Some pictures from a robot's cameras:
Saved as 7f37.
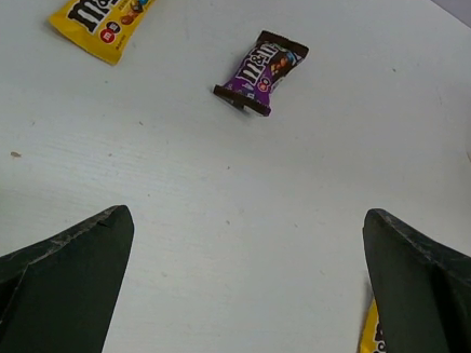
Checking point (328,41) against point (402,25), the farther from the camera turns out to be point (402,25).
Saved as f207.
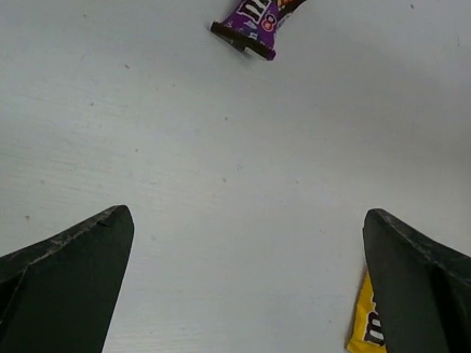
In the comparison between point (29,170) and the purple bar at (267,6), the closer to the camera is point (29,170).
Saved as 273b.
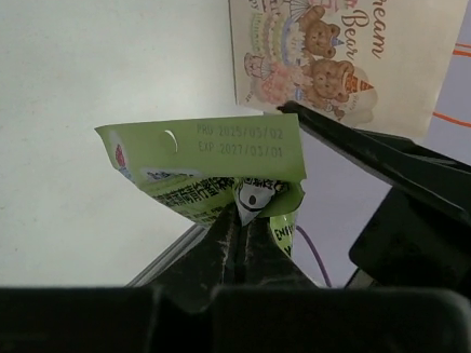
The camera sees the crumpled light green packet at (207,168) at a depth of 0.134 meters.
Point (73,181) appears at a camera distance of 0.345 meters.
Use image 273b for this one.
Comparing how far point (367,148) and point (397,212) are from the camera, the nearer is point (367,148).
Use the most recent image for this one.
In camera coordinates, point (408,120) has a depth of 0.511 meters.
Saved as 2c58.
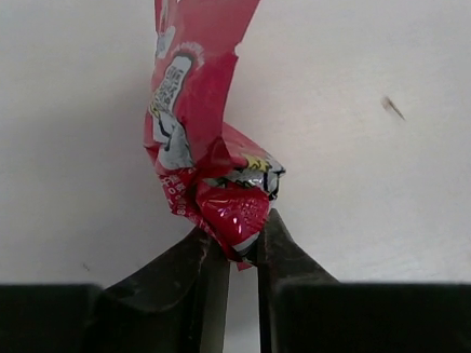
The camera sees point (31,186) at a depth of 0.150 meters.
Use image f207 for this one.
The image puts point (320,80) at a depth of 0.449 meters.
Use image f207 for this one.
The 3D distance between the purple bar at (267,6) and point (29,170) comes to 0.247 meters.
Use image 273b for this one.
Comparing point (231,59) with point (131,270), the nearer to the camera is point (131,270).
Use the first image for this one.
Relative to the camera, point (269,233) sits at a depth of 0.426 meters.
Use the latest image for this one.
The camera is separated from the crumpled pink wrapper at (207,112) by 0.095 meters.
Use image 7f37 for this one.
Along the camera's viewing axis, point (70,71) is 0.372 meters out.
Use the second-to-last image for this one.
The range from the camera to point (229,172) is 0.131 meters.
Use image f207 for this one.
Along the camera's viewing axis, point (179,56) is 0.364 meters out.
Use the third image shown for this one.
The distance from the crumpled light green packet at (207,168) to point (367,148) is 0.056 meters.
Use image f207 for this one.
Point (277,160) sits 0.404 meters from the camera.
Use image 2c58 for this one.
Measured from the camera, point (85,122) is 0.149 meters away.
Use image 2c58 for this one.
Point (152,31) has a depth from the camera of 0.147 meters.
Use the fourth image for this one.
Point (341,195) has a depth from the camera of 0.153 meters.
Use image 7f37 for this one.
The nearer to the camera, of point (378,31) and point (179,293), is point (179,293).
